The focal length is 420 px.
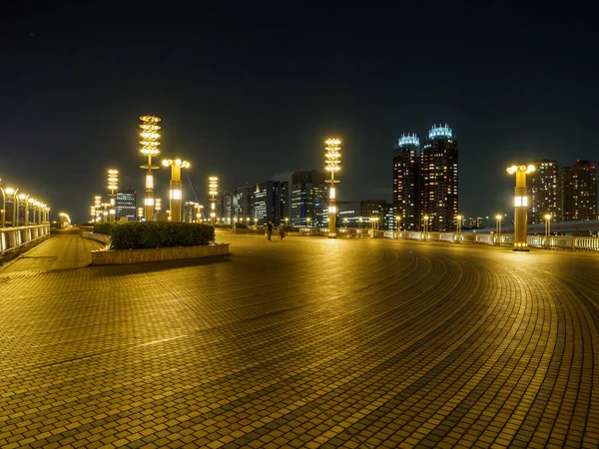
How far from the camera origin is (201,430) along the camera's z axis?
11.5 feet

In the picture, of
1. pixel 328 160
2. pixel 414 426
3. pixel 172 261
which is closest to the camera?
pixel 414 426

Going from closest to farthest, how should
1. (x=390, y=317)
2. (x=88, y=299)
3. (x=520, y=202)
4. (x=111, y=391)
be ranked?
1. (x=111, y=391)
2. (x=390, y=317)
3. (x=88, y=299)
4. (x=520, y=202)

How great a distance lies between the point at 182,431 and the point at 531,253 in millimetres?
25100

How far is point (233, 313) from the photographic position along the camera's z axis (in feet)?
25.4

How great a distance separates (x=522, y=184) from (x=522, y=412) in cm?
2695

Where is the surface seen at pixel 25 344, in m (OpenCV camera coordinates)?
(-3.75, 1.65, 5.73)

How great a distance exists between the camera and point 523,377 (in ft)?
15.3

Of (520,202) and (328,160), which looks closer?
(520,202)

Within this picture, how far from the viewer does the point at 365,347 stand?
5730mm

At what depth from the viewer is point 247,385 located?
440cm

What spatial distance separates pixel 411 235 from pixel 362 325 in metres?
40.6

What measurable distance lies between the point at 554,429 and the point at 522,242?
1020 inches

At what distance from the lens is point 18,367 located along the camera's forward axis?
4.86 meters

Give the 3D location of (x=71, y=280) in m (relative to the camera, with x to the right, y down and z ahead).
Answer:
(-6.36, 1.57, 11.66)

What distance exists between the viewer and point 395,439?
11.1 ft

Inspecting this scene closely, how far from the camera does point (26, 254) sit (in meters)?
20.0

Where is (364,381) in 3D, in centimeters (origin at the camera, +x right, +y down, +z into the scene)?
(71, 170, 453)

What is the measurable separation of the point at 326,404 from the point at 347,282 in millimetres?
7763

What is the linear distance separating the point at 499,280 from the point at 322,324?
7.56m

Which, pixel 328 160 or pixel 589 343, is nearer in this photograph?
pixel 589 343

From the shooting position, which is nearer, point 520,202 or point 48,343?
point 48,343

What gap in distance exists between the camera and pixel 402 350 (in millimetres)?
5590
